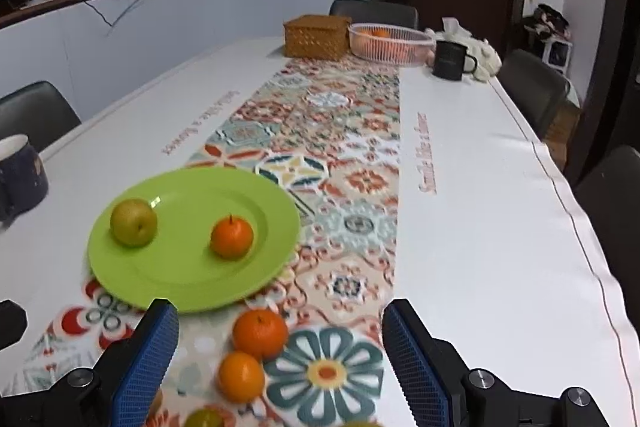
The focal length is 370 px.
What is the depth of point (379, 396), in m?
0.239
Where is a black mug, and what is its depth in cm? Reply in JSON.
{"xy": [451, 60], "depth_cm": 81.9}
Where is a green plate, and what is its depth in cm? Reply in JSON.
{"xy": [268, 205], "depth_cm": 40.0}
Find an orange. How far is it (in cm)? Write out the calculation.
Pixel: (232, 237)
Edge pixels: (227, 260), (236, 216)
Apparent size = √((236 - 227)² + (260 - 216)²) = 45 px
Real size ≈ 4.1 cm
Depth = focal length × real size / apparent size = 370 × 4.1 / 45 = 33.7 cm
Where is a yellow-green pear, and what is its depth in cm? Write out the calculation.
Pixel: (133, 223)
Edge pixels: (133, 198), (133, 248)
Apparent size = 248 - 198 = 50 px
Real size ≈ 4.9 cm
Depth = focal length × real size / apparent size = 370 × 4.9 / 50 = 36.3 cm
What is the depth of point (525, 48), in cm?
176.0
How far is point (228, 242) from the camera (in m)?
0.333
